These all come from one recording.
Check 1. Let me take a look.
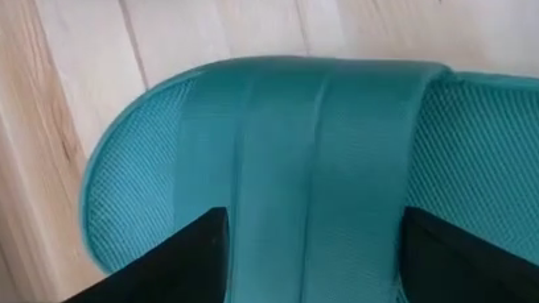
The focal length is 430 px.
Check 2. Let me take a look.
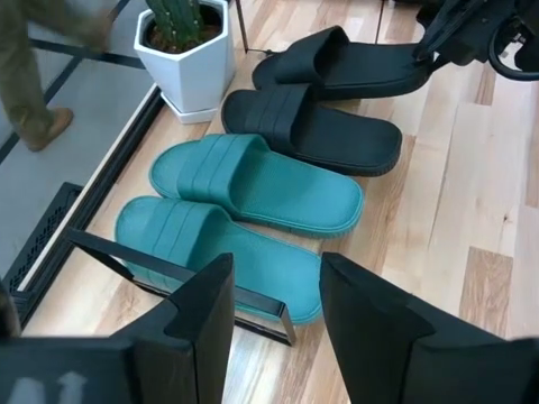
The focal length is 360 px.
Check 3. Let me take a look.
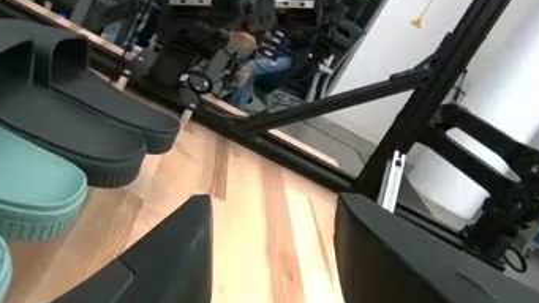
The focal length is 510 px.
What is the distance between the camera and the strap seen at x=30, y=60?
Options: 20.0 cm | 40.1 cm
40.1 cm

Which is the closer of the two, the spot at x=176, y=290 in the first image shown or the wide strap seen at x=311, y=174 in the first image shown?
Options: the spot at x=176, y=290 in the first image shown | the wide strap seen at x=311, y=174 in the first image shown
the spot at x=176, y=290 in the first image shown

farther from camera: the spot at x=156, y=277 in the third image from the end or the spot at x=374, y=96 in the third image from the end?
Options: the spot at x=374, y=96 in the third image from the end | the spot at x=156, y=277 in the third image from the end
the spot at x=374, y=96 in the third image from the end

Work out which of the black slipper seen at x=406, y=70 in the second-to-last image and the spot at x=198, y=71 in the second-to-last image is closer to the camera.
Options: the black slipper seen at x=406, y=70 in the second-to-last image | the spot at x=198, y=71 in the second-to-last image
the black slipper seen at x=406, y=70 in the second-to-last image

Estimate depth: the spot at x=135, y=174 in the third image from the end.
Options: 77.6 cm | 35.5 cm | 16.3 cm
16.3 cm

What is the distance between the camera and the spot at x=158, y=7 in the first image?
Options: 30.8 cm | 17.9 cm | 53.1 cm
17.9 cm

